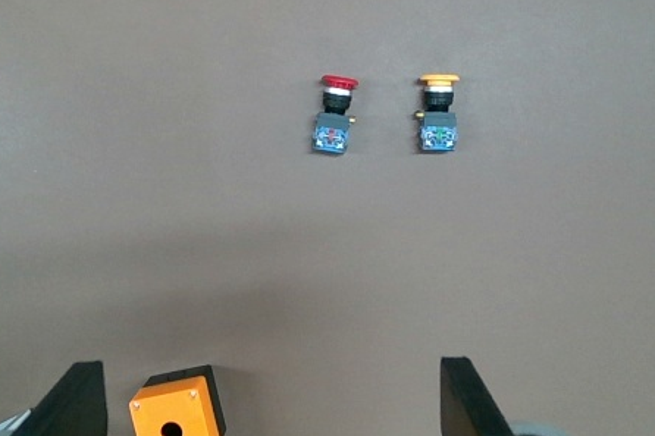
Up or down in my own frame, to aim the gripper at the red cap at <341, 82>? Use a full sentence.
To aim directly at the red cap at <341, 82>, the end effector must shift, in its own frame, up.
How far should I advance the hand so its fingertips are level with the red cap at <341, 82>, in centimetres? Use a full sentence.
Along the gripper's pointing direction, the red cap at <341, 82> lies ahead of the fingertips by 41.8 cm.
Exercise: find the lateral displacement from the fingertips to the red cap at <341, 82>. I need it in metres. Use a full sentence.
Laterally, the red cap at <341, 82> lies away from the gripper tips by 0.046 m right.
